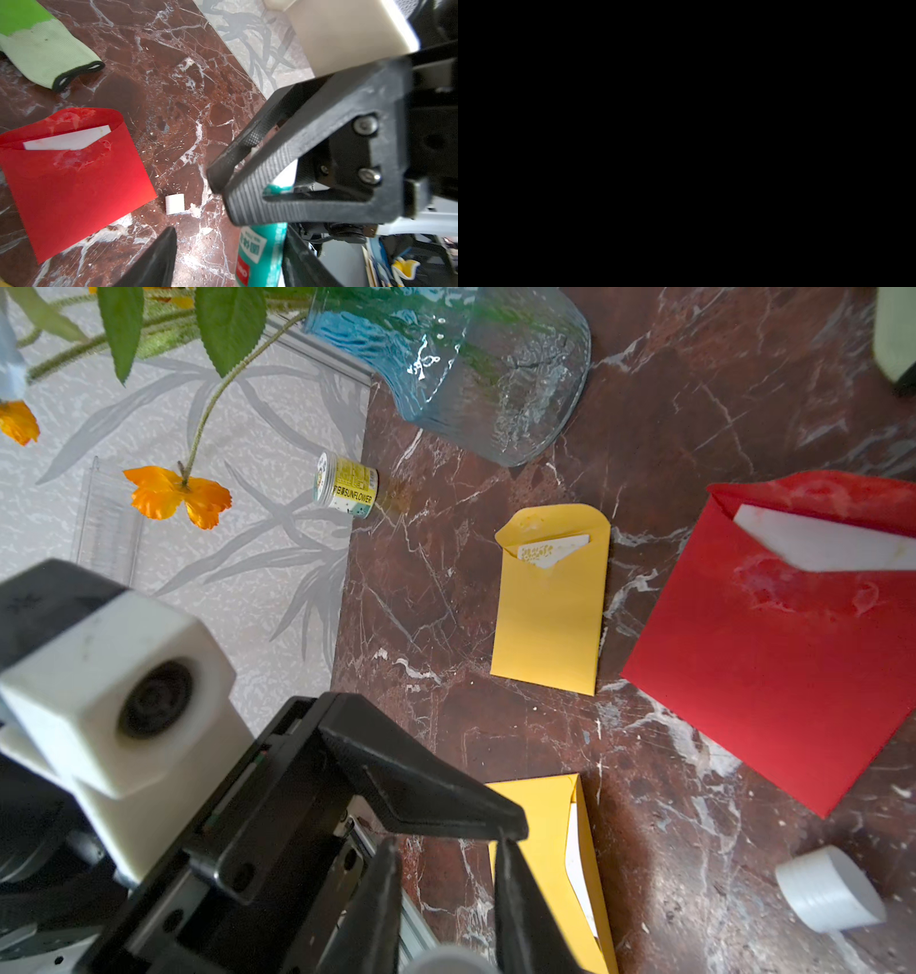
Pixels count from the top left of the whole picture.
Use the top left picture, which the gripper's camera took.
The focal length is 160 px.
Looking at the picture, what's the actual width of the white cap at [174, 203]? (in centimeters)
The white cap at [174, 203] measures 2.5 centimeters across.
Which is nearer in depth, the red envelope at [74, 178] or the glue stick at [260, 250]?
Between the red envelope at [74, 178] and the glue stick at [260, 250], the one that comes first in depth is the glue stick.
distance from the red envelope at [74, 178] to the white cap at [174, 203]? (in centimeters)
Taking depth into account, the red envelope at [74, 178] and the white cap at [174, 203] are 11.1 centimeters apart.
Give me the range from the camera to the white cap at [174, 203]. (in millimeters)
The white cap at [174, 203] lies at roughly 213 millimeters from the camera.
